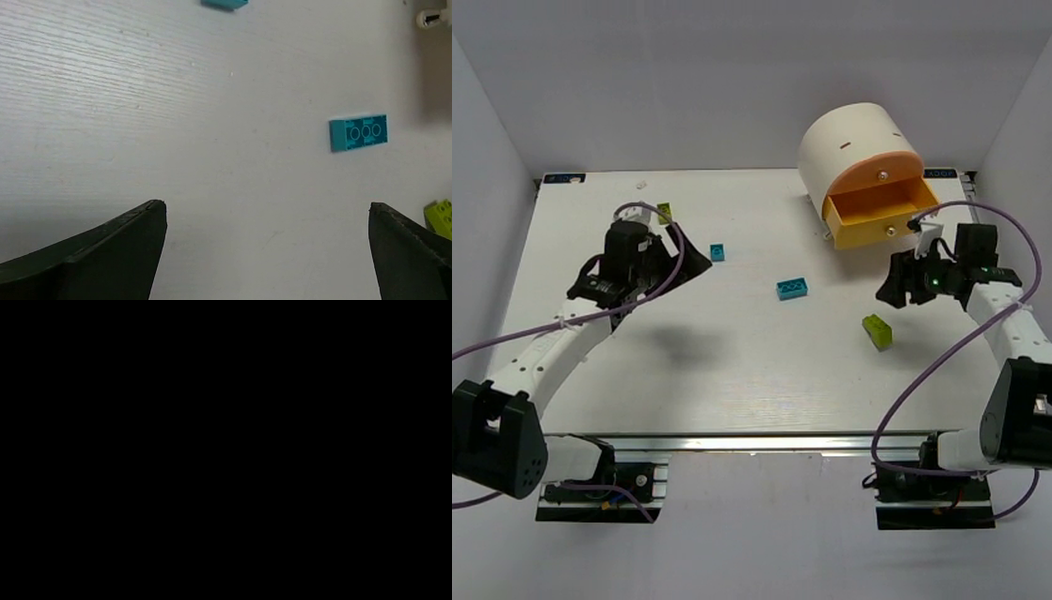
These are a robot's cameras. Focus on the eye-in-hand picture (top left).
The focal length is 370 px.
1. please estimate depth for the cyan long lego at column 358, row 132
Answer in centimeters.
Approx. 38.1 centimeters.
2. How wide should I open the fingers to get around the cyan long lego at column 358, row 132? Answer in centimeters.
Approx. 3.1 centimeters.
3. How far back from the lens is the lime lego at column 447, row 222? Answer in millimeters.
Approx. 472 millimeters.
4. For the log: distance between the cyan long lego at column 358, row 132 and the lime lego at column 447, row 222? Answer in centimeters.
Approx. 19.5 centimeters.
